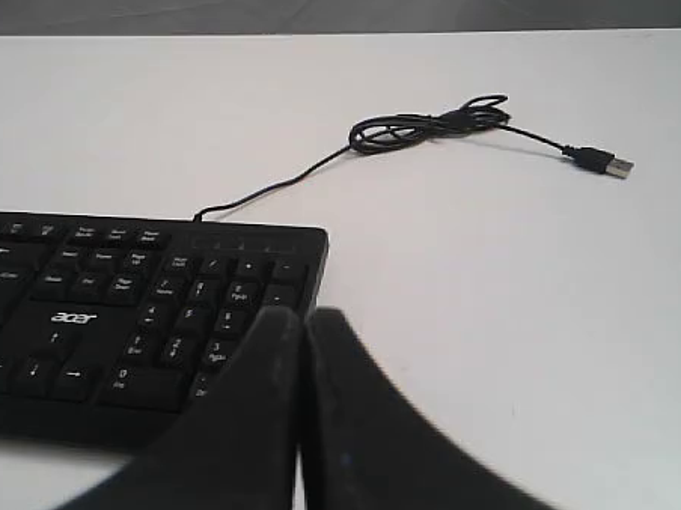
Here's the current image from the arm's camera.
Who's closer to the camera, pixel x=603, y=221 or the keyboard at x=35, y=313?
keyboard at x=35, y=313
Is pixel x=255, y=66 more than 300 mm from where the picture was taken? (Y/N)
Y.
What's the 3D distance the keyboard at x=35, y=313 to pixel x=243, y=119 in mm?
245
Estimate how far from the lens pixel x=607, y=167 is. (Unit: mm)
470
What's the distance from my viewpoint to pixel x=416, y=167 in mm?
488
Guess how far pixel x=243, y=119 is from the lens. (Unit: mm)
558
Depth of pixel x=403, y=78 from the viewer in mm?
595
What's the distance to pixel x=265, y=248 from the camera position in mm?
393
